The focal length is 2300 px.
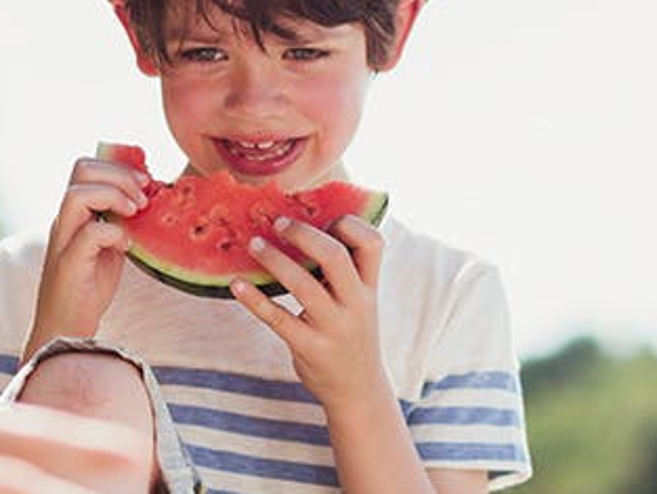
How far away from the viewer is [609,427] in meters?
22.7

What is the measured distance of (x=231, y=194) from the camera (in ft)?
10.7

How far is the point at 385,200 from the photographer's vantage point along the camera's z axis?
3339 mm

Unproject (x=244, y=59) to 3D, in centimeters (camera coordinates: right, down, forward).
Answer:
(-12, -27, 327)

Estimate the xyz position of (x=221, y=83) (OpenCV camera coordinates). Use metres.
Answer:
(-0.15, -0.24, 3.30)

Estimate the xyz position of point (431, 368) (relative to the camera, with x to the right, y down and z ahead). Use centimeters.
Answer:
(15, 17, 331)

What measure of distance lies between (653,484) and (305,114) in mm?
19452

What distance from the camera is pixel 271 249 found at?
9.85ft

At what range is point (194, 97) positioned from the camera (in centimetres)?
332

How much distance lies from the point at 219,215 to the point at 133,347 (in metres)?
0.33

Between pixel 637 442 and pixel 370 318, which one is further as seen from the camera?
pixel 637 442

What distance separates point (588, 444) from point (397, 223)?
1933cm

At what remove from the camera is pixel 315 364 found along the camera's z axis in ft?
9.65

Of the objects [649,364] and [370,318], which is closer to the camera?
[370,318]

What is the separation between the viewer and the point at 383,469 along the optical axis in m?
2.98

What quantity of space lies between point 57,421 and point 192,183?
1972mm

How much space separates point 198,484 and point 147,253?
751 mm

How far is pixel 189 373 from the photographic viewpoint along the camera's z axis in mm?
3353

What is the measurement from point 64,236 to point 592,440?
1981 cm

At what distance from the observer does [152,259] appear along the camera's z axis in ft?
10.6
